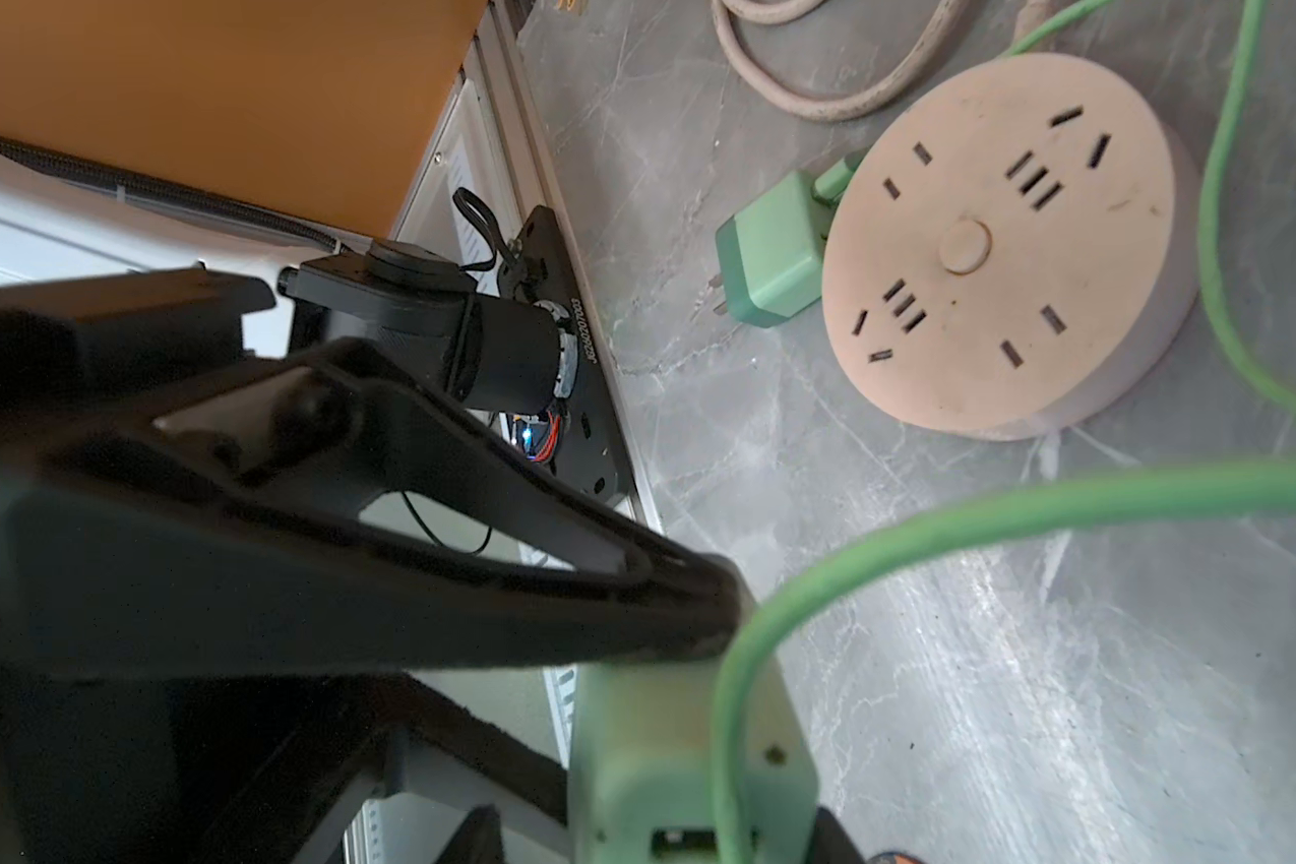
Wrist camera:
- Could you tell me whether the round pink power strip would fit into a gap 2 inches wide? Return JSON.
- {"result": false}
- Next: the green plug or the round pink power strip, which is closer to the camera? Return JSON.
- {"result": "green plug"}
